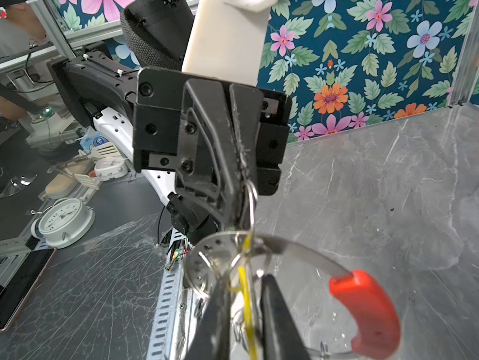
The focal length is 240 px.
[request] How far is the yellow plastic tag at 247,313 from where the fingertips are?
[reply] 12 mm.
